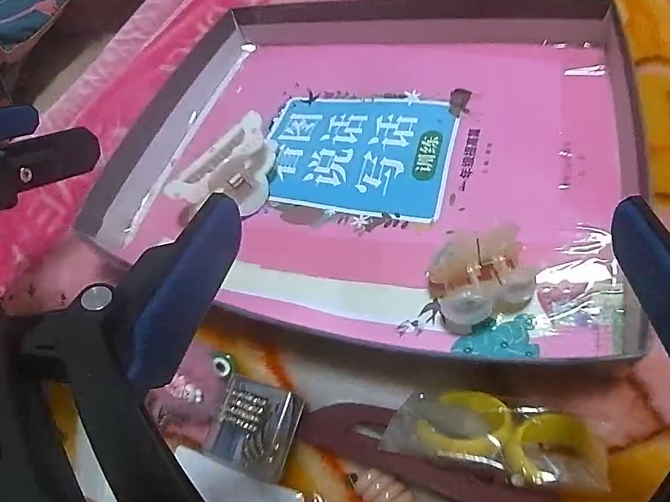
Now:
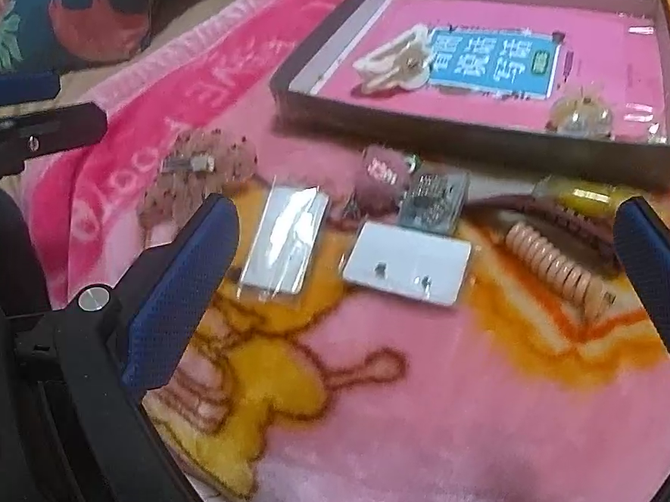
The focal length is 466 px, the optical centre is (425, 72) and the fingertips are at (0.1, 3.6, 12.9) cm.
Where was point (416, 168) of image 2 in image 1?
[230, 373]
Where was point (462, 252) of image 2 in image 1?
out of view
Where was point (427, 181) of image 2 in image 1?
[242, 400]
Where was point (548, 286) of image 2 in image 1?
out of view
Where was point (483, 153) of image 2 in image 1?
[330, 344]
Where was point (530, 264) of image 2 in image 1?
out of view
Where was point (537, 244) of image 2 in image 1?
out of view
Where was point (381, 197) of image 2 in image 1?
[190, 414]
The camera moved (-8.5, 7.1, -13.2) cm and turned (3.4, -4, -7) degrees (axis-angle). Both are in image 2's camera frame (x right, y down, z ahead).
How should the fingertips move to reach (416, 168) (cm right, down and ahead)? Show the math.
Match in image 1: (230, 373)
Lens distortion: too large to triangulate
Estimated depth ≈ 28.9 cm
Right of the camera = (x - centre x) * depth / focal length = (416 - 425) * 28.9 / 466 = -0.6 cm
Down from the camera = (y - centre y) * depth / focal length = (168 - 72) * 28.9 / 466 = 6.0 cm
Offset = (right, down, depth) - fingertips = (-0.6, 6.0, 28.9) - (0.1, 3.6, 12.9) = (-0.7, 2.4, 16.0) cm
If I closed now, would that point be between the fingertips? no
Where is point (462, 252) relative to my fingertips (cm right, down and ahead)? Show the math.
Match in image 1: out of view, so can't triangulate
Estimated depth ≈ 24.2 cm
Right of the camera ≈ 2.0 cm
Down from the camera ≈ 9.9 cm
Offset = (right, down, depth) - fingertips = (2.0, 9.9, 24.2) - (0.1, 3.6, 12.9) = (1.9, 6.3, 11.3) cm
If I closed now, would that point be between the fingertips? no
